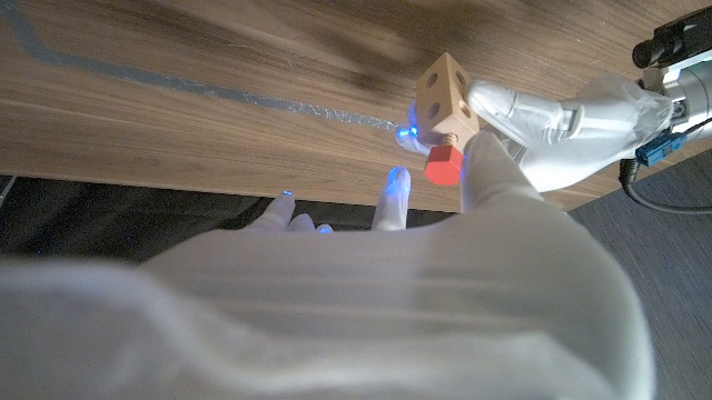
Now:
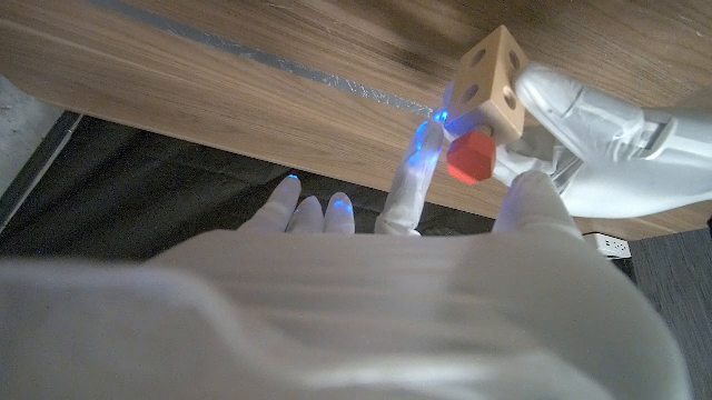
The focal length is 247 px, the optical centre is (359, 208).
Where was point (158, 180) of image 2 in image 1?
[117, 233]
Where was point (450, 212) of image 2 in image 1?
[418, 214]
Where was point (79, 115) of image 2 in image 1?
[12, 178]
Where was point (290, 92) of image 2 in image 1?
[256, 123]
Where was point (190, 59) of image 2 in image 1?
[150, 103]
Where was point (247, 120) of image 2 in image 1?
[213, 156]
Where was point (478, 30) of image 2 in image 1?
[419, 51]
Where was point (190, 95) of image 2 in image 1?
[150, 138]
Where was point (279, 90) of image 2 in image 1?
[245, 122]
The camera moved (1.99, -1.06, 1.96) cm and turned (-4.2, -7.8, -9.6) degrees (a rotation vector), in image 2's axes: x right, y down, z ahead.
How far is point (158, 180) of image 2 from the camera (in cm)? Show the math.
Match in image 1: (117, 233)
Lens distortion: small
Corrected for the turn = (117, 233) rotated by (4.2, 7.8, 9.6) degrees = (176, 180)
Parallax in x = 176 - 158 = 18 px
Pixels from centre = 176 - 359 = -183 px
Depth = (focal length * move right - pixels from centre * move ahead) / parallax = (247 * 1.99 - (-183) * 1.96) / 18 = (491.53 - (-358.68)) / 18 = 850.21 / 18 = 47.2 cm
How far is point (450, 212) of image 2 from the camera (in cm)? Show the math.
Match in image 1: (418, 214)
Lens distortion: small
Corrected for the turn = (418, 214) rotated by (4.2, 7.8, 9.6) degrees = (454, 209)
Parallax in x = 454 - 450 = 4 px, too small to triangulate
Depth by eye ~ 65.2 cm
